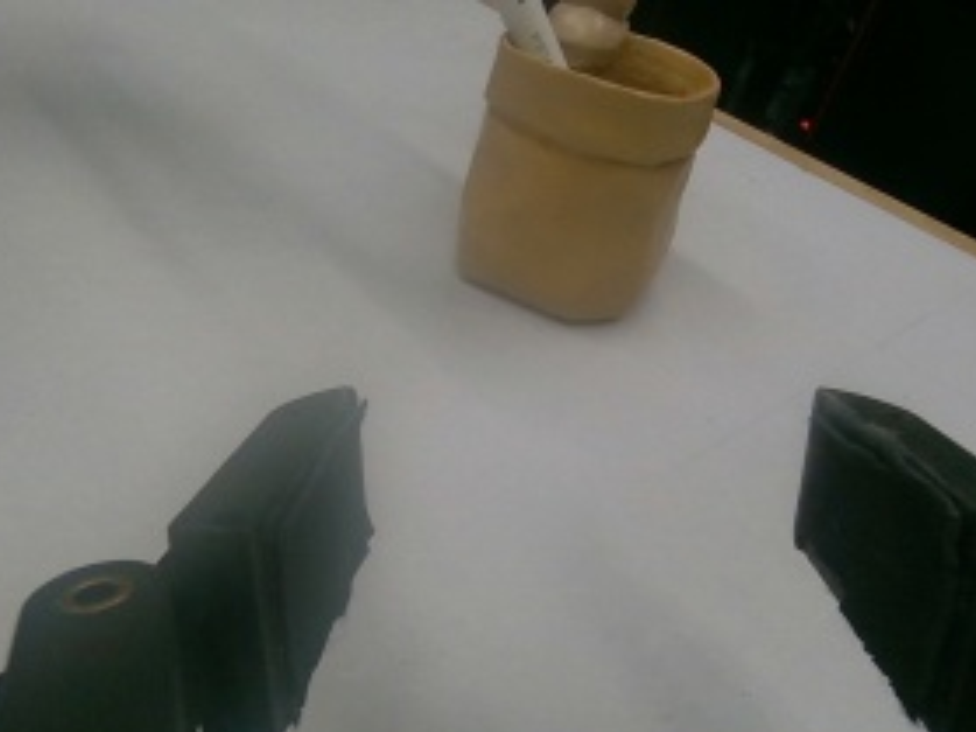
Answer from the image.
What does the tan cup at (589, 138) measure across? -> 0.065 m.
